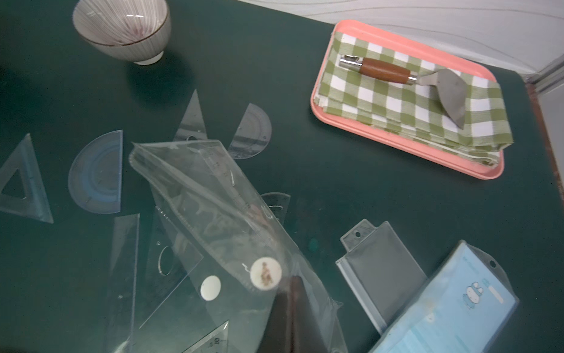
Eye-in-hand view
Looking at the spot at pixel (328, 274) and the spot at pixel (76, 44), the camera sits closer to the spot at pixel (328, 274).
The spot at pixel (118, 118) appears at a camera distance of 0.293 m.
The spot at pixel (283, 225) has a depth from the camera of 0.261 m.
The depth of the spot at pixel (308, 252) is 0.253 m.
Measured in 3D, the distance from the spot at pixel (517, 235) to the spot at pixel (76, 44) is 0.719 m.
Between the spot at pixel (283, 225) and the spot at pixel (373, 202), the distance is 0.130 m.
